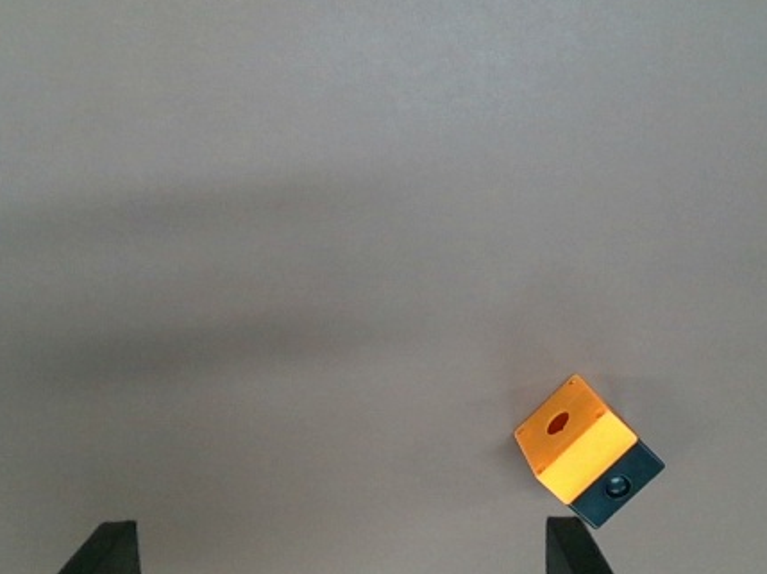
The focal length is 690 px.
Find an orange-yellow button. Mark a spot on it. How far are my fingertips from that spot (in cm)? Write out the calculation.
Where the fingertips would meet: pixel (343, 528), depth: about 16.4 cm
Orange-yellow button: pixel (573, 438), depth: about 49.3 cm
Ahead = object depth - fingertip depth = 49.3 - 16.4 = 32.9 cm
Right of the fingertips: about 14.2 cm
Down from the fingertips: about 5.6 cm
Distance = sqrt(ahead^2 + right^2 + down^2) = sqrt(32.9^2 + 14.2^2 + 5.6^2) = 36.3 cm
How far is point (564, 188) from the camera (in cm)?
51.9
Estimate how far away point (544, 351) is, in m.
0.548
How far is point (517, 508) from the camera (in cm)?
58.0
